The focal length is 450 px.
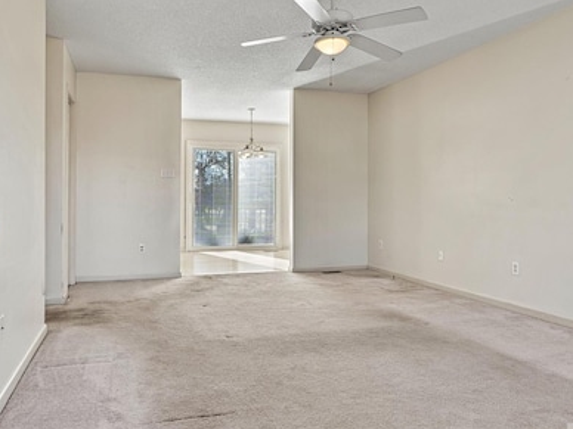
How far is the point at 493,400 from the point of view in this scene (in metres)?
2.33

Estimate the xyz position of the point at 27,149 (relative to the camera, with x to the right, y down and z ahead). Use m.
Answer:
(-1.54, -0.38, 2.50)

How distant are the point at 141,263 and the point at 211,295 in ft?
4.36

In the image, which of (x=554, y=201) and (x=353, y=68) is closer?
(x=554, y=201)

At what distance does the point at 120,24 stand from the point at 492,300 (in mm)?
4227

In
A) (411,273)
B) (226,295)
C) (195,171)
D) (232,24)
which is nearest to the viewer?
(232,24)

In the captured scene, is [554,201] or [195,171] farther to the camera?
[195,171]

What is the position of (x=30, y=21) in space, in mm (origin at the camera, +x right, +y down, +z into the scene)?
(-1581, -1192, 2573)

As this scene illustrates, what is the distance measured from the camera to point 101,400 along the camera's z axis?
7.00ft

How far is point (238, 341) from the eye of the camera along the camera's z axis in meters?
3.12

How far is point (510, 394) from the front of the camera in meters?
2.41

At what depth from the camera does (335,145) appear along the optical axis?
20.9 feet

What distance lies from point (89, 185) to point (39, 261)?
2455mm

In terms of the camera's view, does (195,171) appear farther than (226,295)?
Yes

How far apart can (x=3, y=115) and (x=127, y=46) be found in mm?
2495

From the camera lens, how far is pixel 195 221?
27.1ft

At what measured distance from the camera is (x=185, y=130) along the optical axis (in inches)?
318

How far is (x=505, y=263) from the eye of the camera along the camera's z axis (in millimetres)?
4356

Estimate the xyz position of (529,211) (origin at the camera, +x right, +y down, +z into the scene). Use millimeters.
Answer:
(2093, -34, 4108)

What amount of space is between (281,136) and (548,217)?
5.57 metres

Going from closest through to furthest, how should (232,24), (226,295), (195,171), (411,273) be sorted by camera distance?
1. (232,24)
2. (226,295)
3. (411,273)
4. (195,171)

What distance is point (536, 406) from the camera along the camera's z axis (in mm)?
2287

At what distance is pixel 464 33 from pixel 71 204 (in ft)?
14.6
